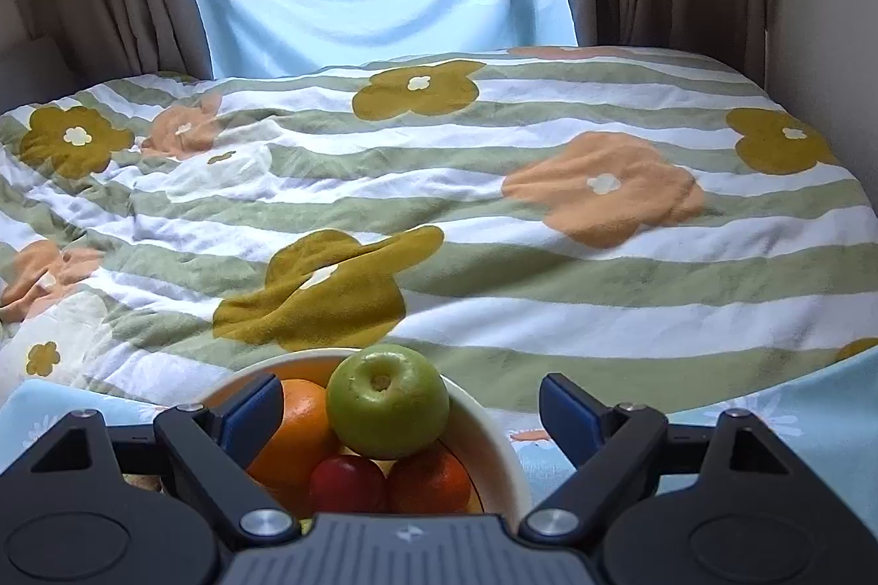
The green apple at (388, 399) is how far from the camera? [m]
around 0.191m
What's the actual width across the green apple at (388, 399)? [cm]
around 5.1cm
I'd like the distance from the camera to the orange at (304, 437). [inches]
around 8.2in
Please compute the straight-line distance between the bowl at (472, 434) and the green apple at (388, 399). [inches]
around 1.8in
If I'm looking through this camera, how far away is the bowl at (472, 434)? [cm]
around 20.9cm
